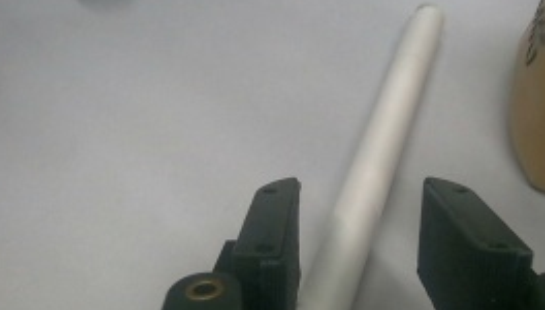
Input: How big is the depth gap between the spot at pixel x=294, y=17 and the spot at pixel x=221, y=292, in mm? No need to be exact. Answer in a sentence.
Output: Relative to the spot at pixel x=221, y=292, the spot at pixel x=294, y=17 is further back by 110 mm.
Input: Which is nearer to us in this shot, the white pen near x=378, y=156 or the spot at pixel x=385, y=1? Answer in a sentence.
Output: Looking at the white pen near x=378, y=156 and the spot at pixel x=385, y=1, what sits nearer the lens is the white pen near x=378, y=156.
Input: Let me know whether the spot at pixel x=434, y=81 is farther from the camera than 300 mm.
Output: no
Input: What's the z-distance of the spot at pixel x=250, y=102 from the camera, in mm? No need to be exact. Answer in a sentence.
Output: Relative to the camera, the spot at pixel x=250, y=102 sits at a depth of 152 mm.
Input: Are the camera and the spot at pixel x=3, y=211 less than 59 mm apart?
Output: no
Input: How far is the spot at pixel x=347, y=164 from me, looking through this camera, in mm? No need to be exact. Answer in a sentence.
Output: The spot at pixel x=347, y=164 is at a depth of 135 mm.
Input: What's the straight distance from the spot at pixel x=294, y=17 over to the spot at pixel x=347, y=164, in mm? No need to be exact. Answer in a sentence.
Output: Between the spot at pixel x=294, y=17 and the spot at pixel x=347, y=164, the distance is 70 mm.
